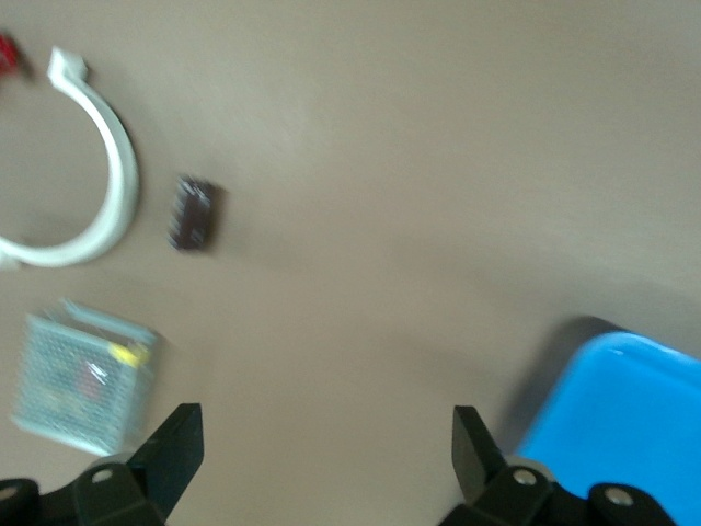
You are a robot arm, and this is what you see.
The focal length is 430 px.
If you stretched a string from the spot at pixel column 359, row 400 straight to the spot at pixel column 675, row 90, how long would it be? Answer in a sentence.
The spot at pixel column 359, row 400 and the spot at pixel column 675, row 90 sit about 36.3 centimetres from each other.
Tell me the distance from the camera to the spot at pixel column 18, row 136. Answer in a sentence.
From the lens, the spot at pixel column 18, row 136 is about 38.0 centimetres away.
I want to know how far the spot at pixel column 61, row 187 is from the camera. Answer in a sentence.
The estimated depth of the spot at pixel column 61, row 187 from the camera is 38.5 centimetres.
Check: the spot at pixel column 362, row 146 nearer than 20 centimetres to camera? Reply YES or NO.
NO
